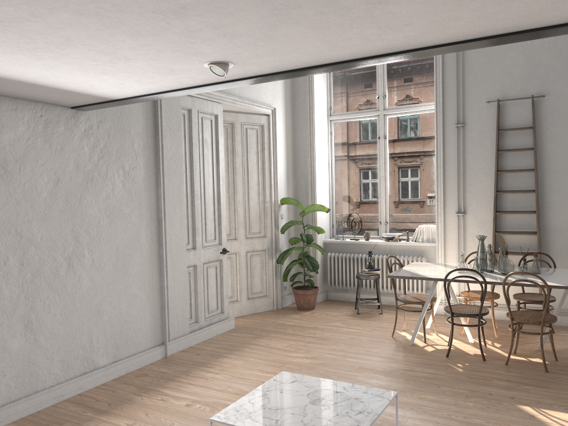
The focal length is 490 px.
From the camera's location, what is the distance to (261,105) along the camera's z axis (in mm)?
6782

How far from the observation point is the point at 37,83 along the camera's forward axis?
10.9ft

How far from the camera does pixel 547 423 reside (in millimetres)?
3491

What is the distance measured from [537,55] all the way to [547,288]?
3093 mm

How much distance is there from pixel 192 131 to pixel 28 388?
305cm

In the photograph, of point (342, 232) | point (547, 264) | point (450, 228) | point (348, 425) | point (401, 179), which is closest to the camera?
point (348, 425)

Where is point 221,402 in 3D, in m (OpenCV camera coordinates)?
(-0.51, 1.50, 3.99)

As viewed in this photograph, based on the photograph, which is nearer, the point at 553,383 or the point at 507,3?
the point at 507,3

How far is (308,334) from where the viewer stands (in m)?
5.85

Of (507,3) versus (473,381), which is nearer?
(507,3)

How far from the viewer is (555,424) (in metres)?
3.48

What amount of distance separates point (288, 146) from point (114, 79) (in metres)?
4.42

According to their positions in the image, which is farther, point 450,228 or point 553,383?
point 450,228

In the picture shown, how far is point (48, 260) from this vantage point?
4025 millimetres

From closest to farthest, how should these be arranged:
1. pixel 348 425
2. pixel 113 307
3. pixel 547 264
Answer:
pixel 348 425 < pixel 113 307 < pixel 547 264

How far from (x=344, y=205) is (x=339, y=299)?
1.48m

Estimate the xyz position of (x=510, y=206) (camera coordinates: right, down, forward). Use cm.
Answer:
(284, -14, 618)

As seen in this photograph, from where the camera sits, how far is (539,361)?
474cm

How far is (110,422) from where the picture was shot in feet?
12.1

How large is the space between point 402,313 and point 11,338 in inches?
189

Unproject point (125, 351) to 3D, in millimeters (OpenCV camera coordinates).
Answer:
(-1526, 1288, 4724)

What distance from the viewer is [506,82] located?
613cm

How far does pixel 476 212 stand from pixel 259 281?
3.07 meters
